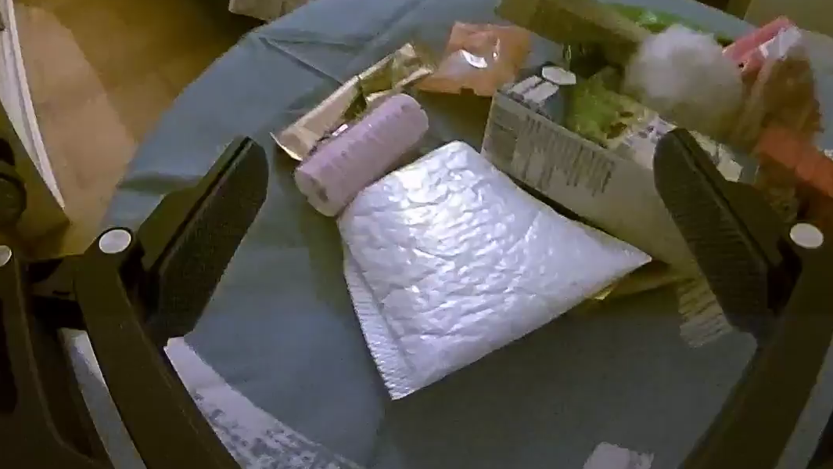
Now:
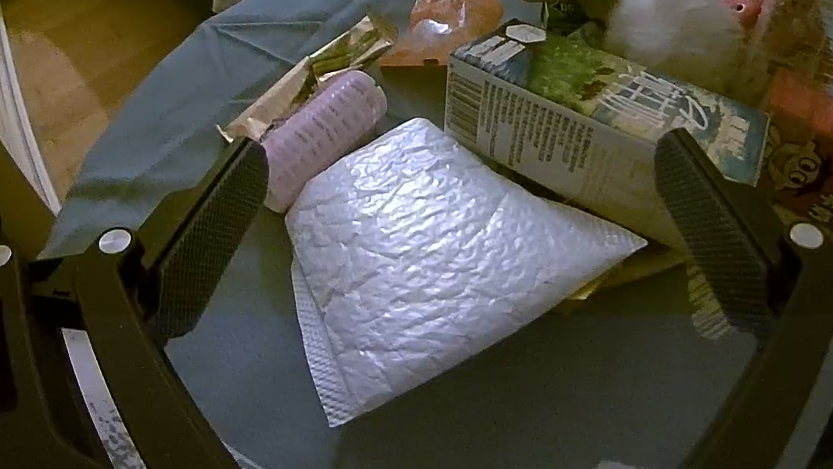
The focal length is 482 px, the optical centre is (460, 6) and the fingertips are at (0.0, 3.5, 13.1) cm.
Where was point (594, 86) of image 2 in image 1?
[618, 127]
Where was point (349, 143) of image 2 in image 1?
[396, 158]
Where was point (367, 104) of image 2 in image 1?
[412, 125]
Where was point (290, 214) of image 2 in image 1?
[343, 218]
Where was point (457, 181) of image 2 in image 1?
[498, 198]
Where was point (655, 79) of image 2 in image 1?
[667, 124]
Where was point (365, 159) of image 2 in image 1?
[415, 174]
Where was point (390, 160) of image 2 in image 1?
[438, 176]
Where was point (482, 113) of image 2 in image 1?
[520, 142]
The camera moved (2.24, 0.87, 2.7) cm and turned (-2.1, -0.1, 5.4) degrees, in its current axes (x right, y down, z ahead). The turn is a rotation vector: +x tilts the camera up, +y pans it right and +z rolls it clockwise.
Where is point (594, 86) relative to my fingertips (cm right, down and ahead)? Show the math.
Same point in image 1: (618, 127)
Lens distortion: too large to triangulate
Depth by eye ≈ 15.5 cm
Right of the camera ≈ 4.5 cm
Down from the camera ≈ 2.7 cm
From the fingertips = (right, down, depth) − fingertips = (4.5, 2.7, 15.5) − (0.0, 3.5, 13.1) = (4.5, -0.8, 2.4) cm
Between the fingers? no
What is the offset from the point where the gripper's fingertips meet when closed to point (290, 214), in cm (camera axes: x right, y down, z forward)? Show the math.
Same point in image 1: (343, 218)
Lens distortion: too large to triangulate
Depth by eye ≈ 15.3 cm
Right of the camera ≈ -6.1 cm
Down from the camera ≈ 7.4 cm
From the fingertips = (right, down, depth) − fingertips = (-6.1, 7.4, 15.3) − (0.0, 3.5, 13.1) = (-6.1, 3.9, 2.2) cm
Between the fingers? no
